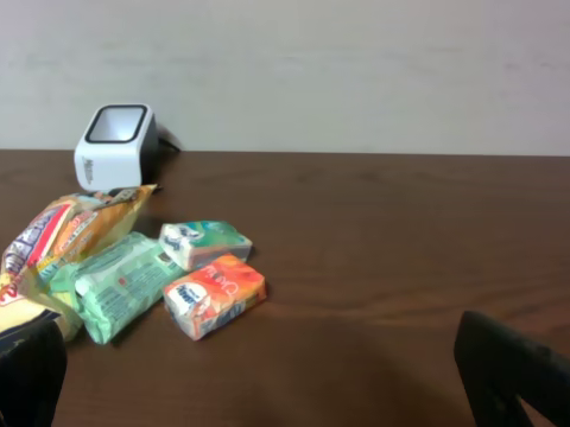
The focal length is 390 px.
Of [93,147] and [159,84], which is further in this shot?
[159,84]

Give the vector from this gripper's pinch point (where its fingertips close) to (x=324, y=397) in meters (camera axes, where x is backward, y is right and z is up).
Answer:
(-0.163, 0.034, -0.088)

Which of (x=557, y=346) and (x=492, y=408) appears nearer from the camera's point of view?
(x=492, y=408)

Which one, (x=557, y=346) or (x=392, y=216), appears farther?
(x=392, y=216)

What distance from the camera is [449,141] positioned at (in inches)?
23.76

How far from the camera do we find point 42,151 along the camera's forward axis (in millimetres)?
612

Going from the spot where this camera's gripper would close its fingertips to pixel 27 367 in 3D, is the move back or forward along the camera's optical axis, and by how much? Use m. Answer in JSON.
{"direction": "back", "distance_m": 0.021}

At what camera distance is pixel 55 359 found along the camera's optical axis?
0.084 metres

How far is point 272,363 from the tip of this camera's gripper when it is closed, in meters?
0.198

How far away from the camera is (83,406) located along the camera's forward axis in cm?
24.4

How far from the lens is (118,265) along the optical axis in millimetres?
309

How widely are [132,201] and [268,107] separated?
0.980 ft

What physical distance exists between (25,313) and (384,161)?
48.4cm

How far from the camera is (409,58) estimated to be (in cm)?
54.5

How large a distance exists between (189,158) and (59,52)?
0.246 metres

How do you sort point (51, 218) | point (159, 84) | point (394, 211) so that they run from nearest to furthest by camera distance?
point (51, 218) < point (394, 211) < point (159, 84)

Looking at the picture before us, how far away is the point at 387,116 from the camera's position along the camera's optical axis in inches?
23.05

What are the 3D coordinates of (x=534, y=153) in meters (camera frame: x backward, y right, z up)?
(-0.611, 0.375, 0.091)

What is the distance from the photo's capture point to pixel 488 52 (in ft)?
1.775

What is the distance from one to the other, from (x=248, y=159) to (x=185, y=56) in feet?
0.572

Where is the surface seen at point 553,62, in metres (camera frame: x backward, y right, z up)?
(-0.547, 0.361, 0.204)

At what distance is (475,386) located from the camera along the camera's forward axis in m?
0.092

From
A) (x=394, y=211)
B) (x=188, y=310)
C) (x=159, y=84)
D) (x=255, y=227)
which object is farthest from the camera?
(x=159, y=84)

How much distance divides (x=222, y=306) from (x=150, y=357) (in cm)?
6.5

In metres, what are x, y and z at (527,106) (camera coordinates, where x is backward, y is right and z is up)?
(-0.576, 0.344, 0.154)

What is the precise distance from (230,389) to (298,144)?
422mm

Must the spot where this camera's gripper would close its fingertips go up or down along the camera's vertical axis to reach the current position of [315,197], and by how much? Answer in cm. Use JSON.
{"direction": "up", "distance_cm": 5.5}
